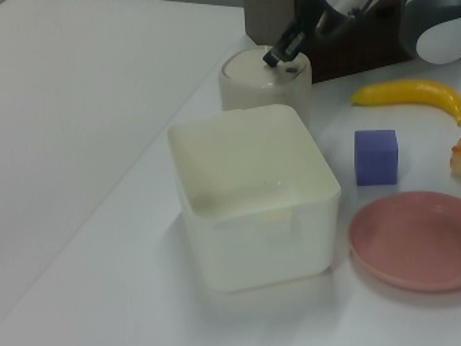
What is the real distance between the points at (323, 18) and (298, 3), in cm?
4.5
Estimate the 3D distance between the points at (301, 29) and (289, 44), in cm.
2.8
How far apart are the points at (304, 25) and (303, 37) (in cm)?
2.0
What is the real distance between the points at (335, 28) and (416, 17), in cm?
16.2
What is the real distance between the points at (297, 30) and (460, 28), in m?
0.248
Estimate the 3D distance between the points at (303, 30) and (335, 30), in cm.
4.5
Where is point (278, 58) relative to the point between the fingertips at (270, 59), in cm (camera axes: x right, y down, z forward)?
1.1, 0.3, -2.8
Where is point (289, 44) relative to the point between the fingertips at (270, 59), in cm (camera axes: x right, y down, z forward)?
2.3, -0.4, -10.2
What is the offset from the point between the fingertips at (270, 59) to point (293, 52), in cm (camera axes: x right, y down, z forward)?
2.9, 0.8, -10.2
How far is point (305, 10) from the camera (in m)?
1.137
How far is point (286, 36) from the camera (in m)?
1.205
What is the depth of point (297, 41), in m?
1.164
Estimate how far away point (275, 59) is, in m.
1.245
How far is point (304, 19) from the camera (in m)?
1.145
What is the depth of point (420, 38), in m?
1.014
